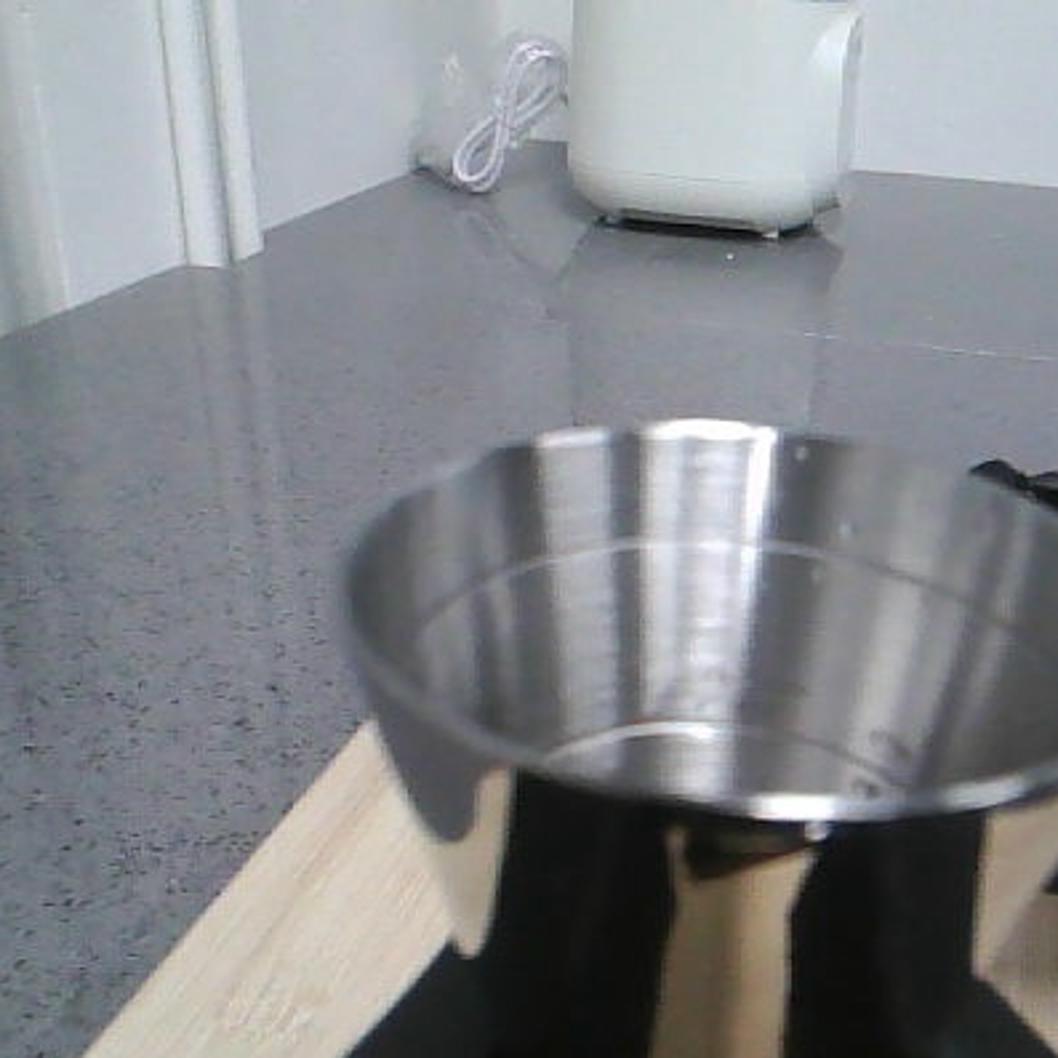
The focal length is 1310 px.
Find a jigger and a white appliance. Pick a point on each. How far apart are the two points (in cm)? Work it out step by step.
Jigger: at (755, 712), depth: about 12.1 cm
White appliance: at (707, 105), depth: about 91.7 cm
Difference across the image: about 34.6 cm
Depth difference = 91.7 - 12.1 = 79.6 cm
Straight-line distance = sqrt(difference across the image^2 + depth difference^2) = sqrt(34.6^2 + 79.6^2) = 86.8 cm
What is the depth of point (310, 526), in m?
0.49
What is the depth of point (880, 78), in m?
1.23
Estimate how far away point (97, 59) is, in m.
0.71
